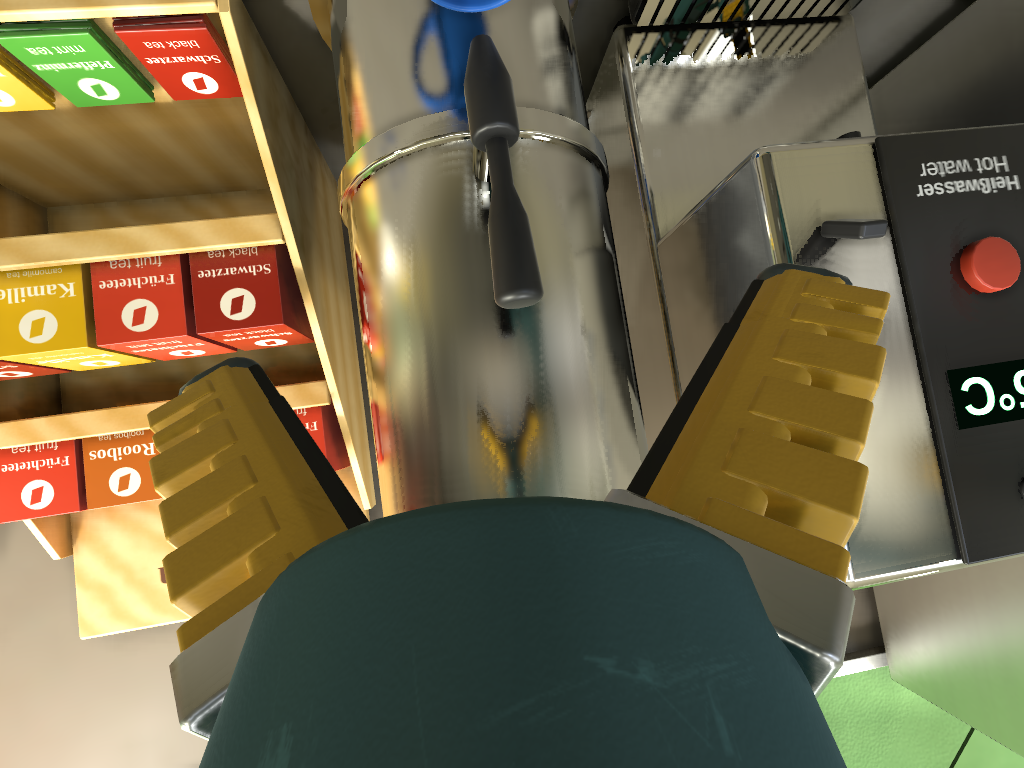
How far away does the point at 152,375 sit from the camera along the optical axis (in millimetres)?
534

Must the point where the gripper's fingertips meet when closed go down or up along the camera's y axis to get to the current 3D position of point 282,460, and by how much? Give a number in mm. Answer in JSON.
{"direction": "down", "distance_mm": 18}

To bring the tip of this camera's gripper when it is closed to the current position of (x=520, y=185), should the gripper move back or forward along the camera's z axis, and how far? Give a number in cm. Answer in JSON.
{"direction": "forward", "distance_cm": 14.1}

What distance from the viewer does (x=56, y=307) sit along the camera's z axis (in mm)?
373

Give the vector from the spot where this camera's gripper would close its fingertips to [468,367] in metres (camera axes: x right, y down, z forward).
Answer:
(-0.021, -0.004, 0.131)

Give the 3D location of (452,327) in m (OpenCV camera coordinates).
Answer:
(-0.032, -0.030, 0.252)

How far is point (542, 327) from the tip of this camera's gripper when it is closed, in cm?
13.9

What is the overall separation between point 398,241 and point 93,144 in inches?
15.89

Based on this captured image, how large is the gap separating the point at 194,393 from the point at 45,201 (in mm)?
649

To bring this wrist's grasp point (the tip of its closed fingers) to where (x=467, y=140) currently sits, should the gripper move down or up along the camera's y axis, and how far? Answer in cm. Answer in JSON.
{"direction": "up", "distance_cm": 12.7}

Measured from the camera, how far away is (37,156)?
1.483ft

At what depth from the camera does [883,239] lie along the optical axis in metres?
0.245

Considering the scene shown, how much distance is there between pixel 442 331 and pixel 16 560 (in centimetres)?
64.0

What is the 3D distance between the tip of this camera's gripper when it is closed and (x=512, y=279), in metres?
0.086

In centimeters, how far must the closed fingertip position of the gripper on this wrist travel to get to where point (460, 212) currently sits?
16.4

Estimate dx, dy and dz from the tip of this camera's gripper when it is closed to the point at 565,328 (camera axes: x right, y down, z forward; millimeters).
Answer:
(31, -25, 140)

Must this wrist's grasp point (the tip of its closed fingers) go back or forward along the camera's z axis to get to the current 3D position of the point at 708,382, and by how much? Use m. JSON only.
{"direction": "back", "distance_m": 0.037}

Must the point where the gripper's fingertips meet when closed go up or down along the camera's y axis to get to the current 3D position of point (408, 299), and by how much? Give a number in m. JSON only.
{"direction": "up", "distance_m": 0.042}

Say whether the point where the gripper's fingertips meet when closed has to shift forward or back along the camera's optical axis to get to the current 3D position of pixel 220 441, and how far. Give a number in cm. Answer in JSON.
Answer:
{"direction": "back", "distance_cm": 3.1}

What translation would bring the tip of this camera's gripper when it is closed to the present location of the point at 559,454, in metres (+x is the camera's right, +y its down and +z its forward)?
(0.027, 0.042, 0.130)
